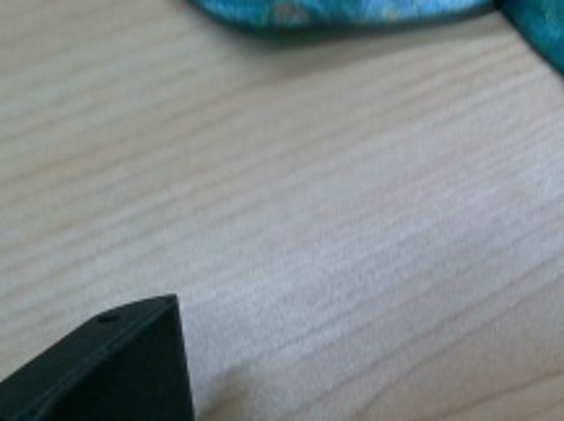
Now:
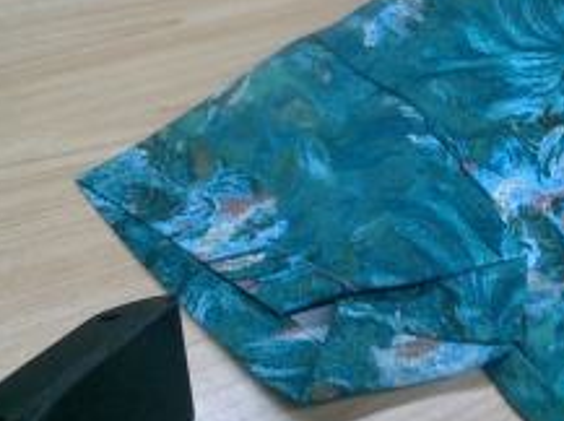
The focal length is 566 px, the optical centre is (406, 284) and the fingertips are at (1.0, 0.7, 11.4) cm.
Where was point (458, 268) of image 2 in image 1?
out of view
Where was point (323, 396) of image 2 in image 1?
[288, 19]
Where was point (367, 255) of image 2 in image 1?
out of view
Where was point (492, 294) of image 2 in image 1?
out of view
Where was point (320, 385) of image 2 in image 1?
[284, 4]
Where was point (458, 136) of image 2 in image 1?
out of view
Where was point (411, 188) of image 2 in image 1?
out of view
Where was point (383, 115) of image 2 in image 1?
out of view
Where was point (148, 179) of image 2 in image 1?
out of view
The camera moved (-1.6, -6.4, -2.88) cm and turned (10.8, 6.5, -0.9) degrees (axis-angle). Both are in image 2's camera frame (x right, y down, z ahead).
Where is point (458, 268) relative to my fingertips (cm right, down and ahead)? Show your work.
Same point in image 1: out of view, so can't triangulate
Estimated depth ≈ 18.2 cm
Right of the camera = (x - centre x) · depth / focal length = (458 - 406) · 18.2 / 566 = 1.7 cm
Down from the camera = (y - centre y) · depth / focal length = (268 - 284) · 18.2 / 566 = -0.5 cm
From the fingertips = (right, down, depth) - fingertips = (1.7, -0.5, 18.2) - (1.0, 0.7, 11.4) = (0.7, -1.2, 6.8) cm
Would the fingertips close on that exact spot? no
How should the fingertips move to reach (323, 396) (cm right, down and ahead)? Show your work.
Same point in image 1: (288, 19)
Lens distortion: small
With the camera's turn undone = (288, 19) rotated by (-10.8, -6.5, 0.9) degrees = (233, 132)
Disparity in y = 132 - 396 = -264 px
Pixels from centre = 132 - 284 = -152 px
Depth = (focal length · move down - pixels from centre · move ahead) / disparity = (566 · (-6.4) - (-152) · (-2.88)) / (-264) = (-3622.4 - 437.76) / (-264) = -4060.16 / (-264) = 15.4 cm
Right of the camera = (x - centre x) · depth / focal length = (323 - 406) · 15.4 / 566 = -2.3 cm
Down from the camera = (y - centre y) · depth / focal length = (396 - 284) · 15.4 / 566 = 3.0 cm
From the fingertips = (right, down, depth) - fingertips = (-2.3, 3.0, 15.4) - (1.0, 0.7, 11.4) = (-3.3, 2.3, 4.0) cm
Would the fingertips close on that exact spot? no
